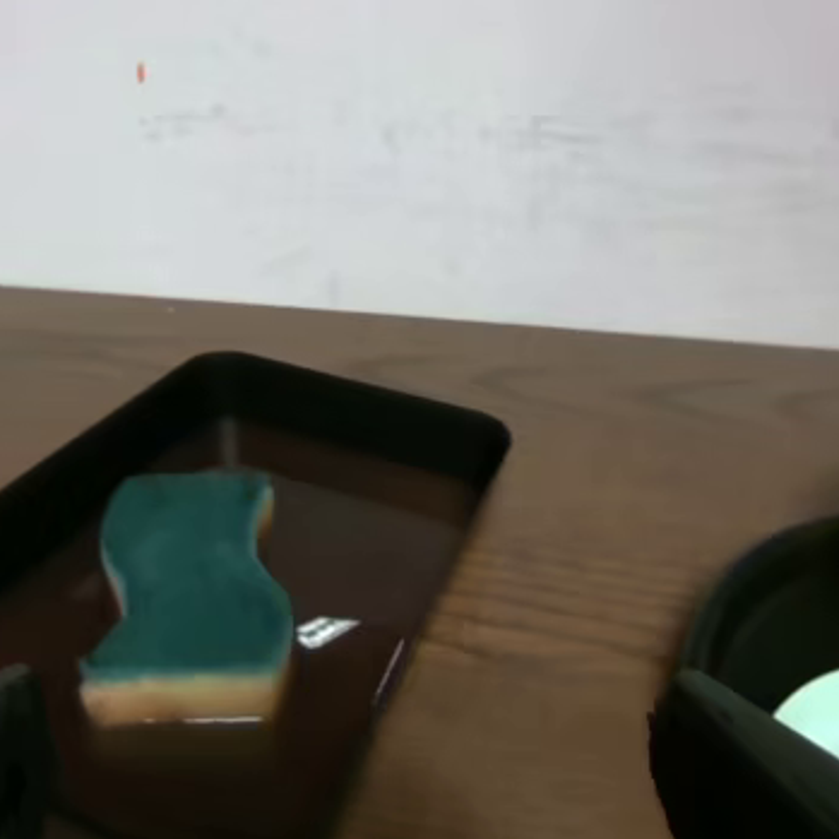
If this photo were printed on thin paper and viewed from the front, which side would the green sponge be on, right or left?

left

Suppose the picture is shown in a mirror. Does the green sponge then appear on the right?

yes

